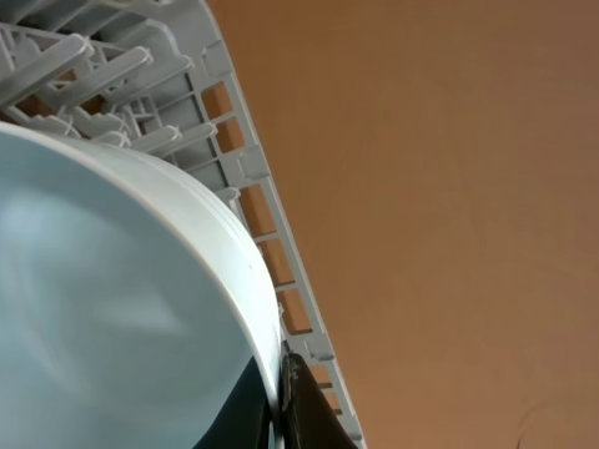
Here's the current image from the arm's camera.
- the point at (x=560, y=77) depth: 40 cm
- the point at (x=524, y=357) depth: 47 cm
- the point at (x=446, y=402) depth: 51 cm
